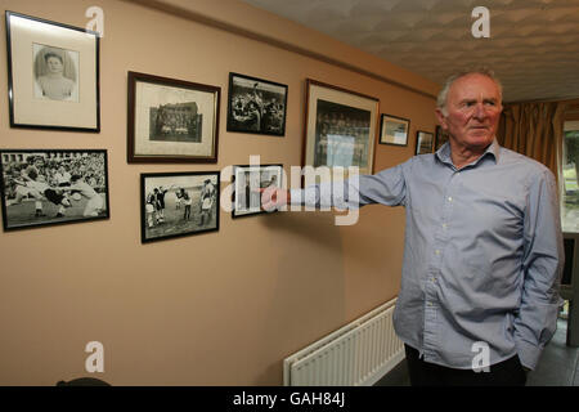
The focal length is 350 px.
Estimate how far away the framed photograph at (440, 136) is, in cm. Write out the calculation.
Endpoints: (437, 125), (437, 150)
Real size ≈ 23.6 cm
Size in pixels = 150 - 125 = 25 px
Distance from the camera = focal length × real size / size in pixels = 350 × 23.6 / 25 = 330.4 cm
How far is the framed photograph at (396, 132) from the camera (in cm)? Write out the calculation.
Endpoints: (395, 116), (392, 145)
Real size ≈ 22.1 cm
Size in pixels = √((395 - 392)² + (145 - 116)²) = 29 px
Distance from the camera = focal length × real size / size in pixels = 350 × 22.1 / 29 = 266.7 cm
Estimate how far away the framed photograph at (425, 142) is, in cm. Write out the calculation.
Endpoints: (421, 130), (421, 154)
Real size ≈ 20.1 cm
Size in pixels = 154 - 130 = 24 px
Distance from the camera = focal length × real size / size in pixels = 350 × 20.1 / 24 = 293.1 cm
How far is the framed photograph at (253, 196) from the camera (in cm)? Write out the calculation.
Endpoints: (255, 165), (255, 215)
Real size ≈ 23.4 cm
Size in pixels = 215 - 165 = 50 px
Distance from the camera = focal length × real size / size in pixels = 350 × 23.4 / 50 = 163.8 cm
